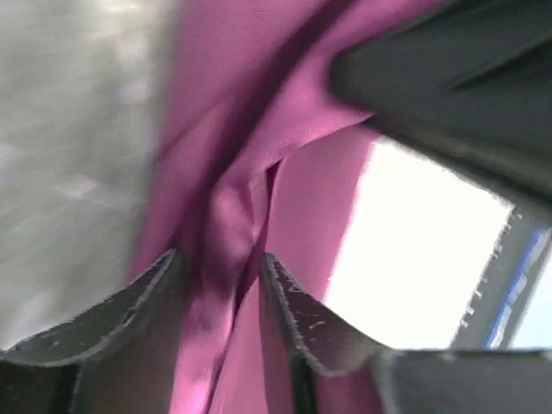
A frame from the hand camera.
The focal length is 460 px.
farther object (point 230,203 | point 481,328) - point 481,328
